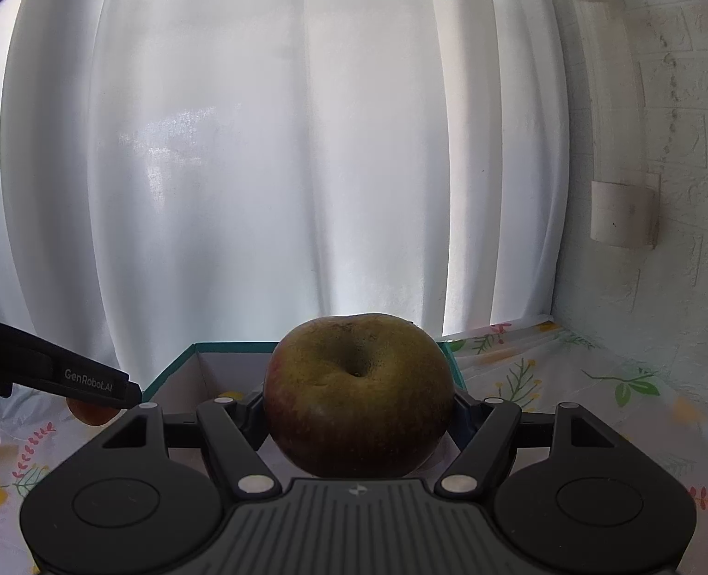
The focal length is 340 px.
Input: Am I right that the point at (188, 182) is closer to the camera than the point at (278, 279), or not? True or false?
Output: True.
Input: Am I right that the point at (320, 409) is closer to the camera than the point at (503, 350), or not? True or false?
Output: True.
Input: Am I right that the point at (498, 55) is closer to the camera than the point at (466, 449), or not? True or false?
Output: False.
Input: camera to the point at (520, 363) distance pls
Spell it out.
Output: Eighteen inches.
